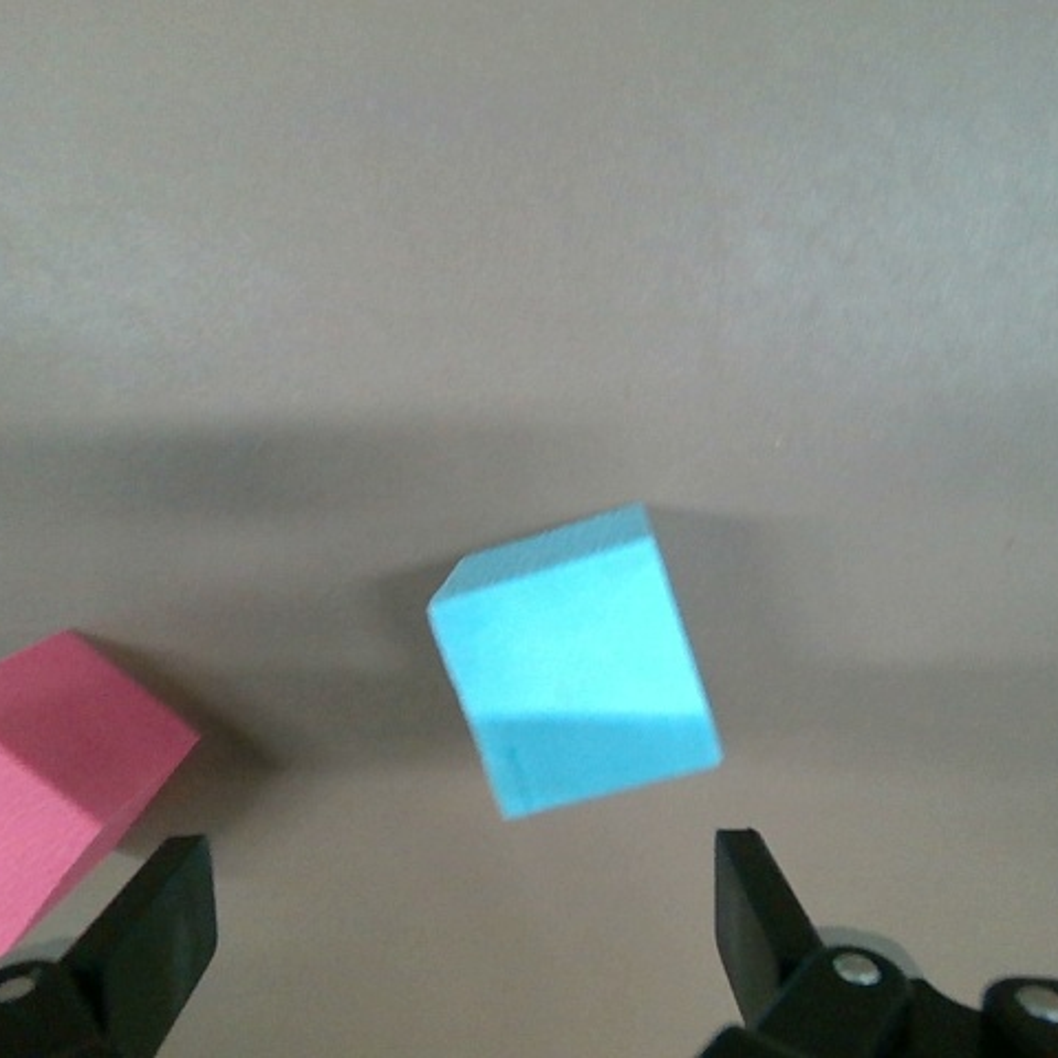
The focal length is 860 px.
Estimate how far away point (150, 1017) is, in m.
0.124
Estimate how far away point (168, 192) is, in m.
0.254
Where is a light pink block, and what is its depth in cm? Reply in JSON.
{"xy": [25, 770], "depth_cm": 23.6}
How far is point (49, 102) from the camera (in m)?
0.253
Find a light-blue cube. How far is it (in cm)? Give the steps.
Pixel: (558, 629)
Edges: (462, 701), (684, 631)
Apparent size = √((684 - 462)² + (701 - 631)²) = 233 px
Actual size ≈ 5.8 cm
Distance from the camera = focal length · actual size / apparent size = 860 · 5.8 / 233 = 21.4 cm
